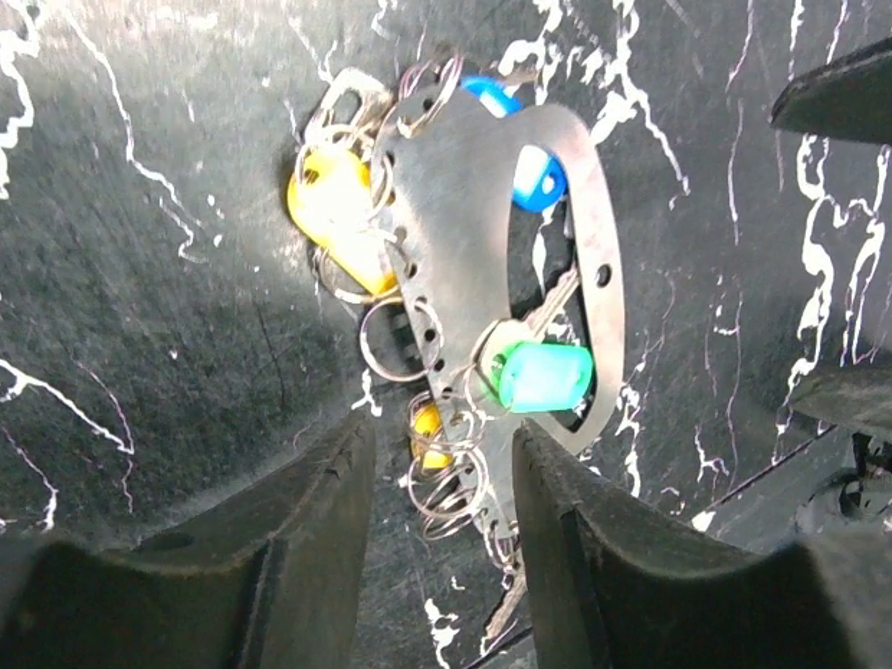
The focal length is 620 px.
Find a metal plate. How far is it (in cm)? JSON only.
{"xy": [455, 164], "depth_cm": 16.5}
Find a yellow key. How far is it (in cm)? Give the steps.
Location: (328, 197)
Opposite edges: (318, 148), (349, 274)
Size in pixels = √((349 − 318)² + (274 − 148)²) = 130 px
Real size ≈ 3.2 cm
Depth = focal length × real size / size in pixels = 620 × 3.2 / 130 = 15.3 cm
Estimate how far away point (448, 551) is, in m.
0.22
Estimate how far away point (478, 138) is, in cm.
16.7
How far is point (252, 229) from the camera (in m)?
0.15
